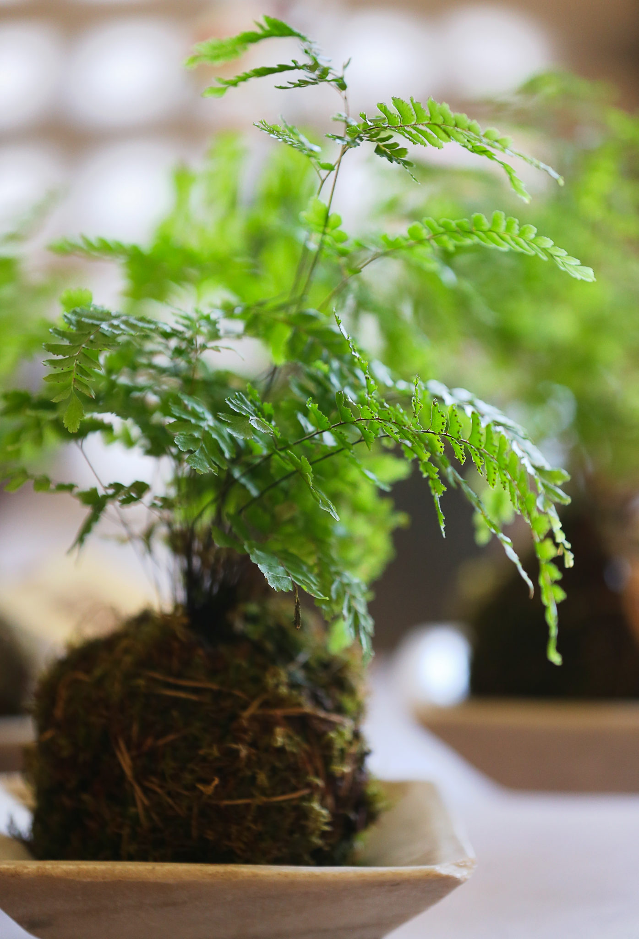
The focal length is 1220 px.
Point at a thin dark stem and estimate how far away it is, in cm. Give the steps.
Position in the image: (324, 225)
Edge pixels: (303, 301), (344, 145)
Apparent span = sqrt((344 - 303)^2 + (301 - 145)^2) = 161 px
Actual span: about 4.8 cm
Distance = focal length * actual span / apparent span = 1220 * 4.8 / 161 = 36.4 cm
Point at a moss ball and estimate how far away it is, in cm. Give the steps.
Position in the image: (200, 747)
Edge pixels: (31, 755), (360, 738)
Apparent span = sqrt((360 - 31)^2 + (755 - 738)^2) = 329 px
Actual span: about 10.0 cm
Distance = focal length * actual span / apparent span = 1220 * 10.0 / 329 = 37.1 cm
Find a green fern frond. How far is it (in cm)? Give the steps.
Position in the image: (437, 135)
Edge pixels: (360, 116), (561, 179)
Apparent span = sqrt((561 - 360)^2 + (179 - 116)^2) = 211 px
Actual span: about 5.6 cm
Distance = focal length * actual span / apparent span = 1220 * 5.6 / 211 = 32.4 cm
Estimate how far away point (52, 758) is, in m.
0.378
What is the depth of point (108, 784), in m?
0.365
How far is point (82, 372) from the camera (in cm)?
32.2
